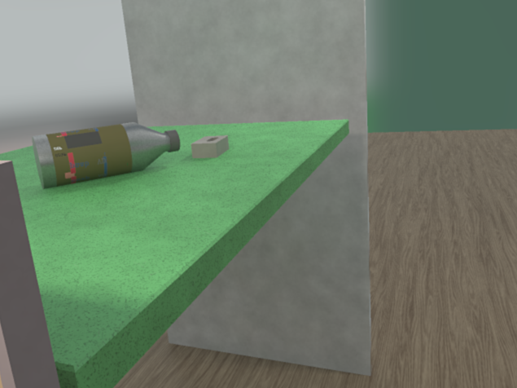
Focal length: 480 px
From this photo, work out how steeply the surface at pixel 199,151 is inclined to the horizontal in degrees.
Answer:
Approximately 90 deg.
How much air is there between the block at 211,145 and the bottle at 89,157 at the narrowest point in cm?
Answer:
Approximately 2.8 centimetres.
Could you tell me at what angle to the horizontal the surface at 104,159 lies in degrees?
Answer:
Approximately 83 deg.
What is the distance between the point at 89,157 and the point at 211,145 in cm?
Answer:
Approximately 17.9 centimetres.
